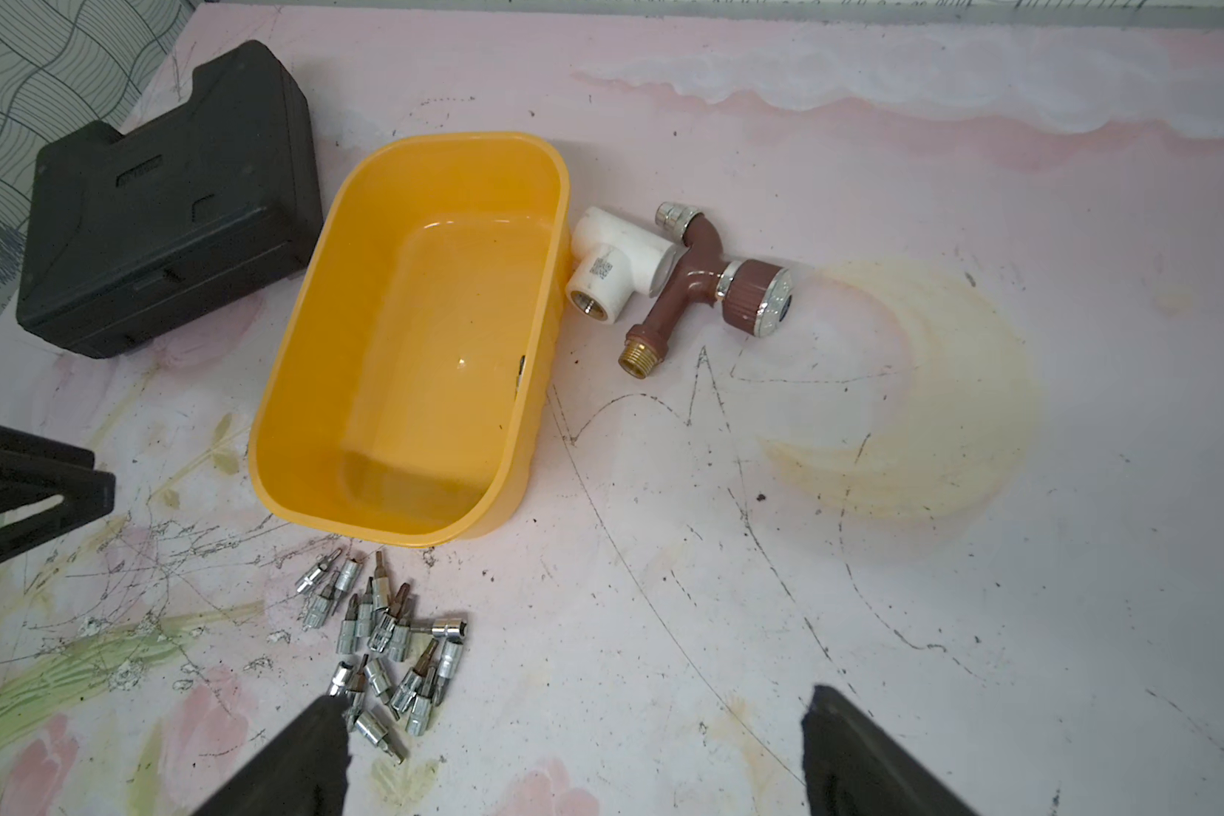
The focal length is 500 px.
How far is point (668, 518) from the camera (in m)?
0.287
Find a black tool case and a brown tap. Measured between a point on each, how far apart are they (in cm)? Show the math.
Black tool case: pixel (174, 213), depth: about 36.7 cm
Brown tap: pixel (751, 287), depth: about 27.9 cm
Gap across the image: about 40.1 cm
Depth gap = 36.7 - 27.9 = 8.8 cm
Distance = sqrt(gap across the image^2 + depth gap^2) = sqrt(40.1^2 + 8.8^2) = 41.1 cm
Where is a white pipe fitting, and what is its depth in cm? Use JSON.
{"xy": [628, 256], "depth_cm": 30.7}
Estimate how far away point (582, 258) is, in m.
0.319
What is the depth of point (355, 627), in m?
0.301
